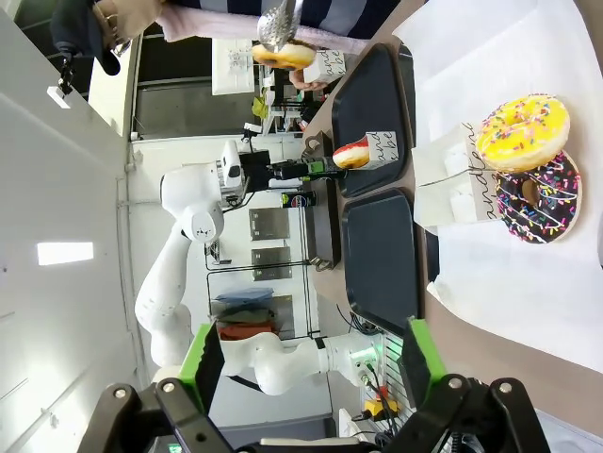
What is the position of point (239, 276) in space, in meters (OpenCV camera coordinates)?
(-0.603, 0.412, 3.608)

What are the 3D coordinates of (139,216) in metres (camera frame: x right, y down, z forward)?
(-1.703, -0.224, 3.479)

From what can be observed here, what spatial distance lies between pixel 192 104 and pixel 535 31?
12.671 ft

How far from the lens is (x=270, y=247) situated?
3.65m

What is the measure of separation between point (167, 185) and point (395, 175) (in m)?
0.42

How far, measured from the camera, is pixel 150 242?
350.9 cm

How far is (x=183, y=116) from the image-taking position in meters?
3.58

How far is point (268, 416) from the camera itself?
141.41 inches

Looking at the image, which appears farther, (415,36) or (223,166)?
(223,166)

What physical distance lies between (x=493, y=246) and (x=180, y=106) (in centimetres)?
386.9

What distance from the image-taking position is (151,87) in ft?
11.38

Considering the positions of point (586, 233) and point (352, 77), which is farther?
point (352, 77)

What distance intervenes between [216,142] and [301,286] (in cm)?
182.6

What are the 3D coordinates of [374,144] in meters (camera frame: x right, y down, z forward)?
(0.126, -0.149, 0.534)

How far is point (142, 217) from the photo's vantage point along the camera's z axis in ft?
11.43

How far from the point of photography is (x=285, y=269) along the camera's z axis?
3.68 meters

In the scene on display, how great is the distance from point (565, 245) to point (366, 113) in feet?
1.50

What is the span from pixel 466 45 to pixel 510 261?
0.806ft

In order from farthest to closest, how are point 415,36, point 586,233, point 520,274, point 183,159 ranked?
point 183,159, point 415,36, point 520,274, point 586,233

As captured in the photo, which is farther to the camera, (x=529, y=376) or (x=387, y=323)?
(x=387, y=323)

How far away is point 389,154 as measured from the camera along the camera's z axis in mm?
530

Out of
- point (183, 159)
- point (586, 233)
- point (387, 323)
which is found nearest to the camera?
point (586, 233)

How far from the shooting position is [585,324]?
0.21 metres
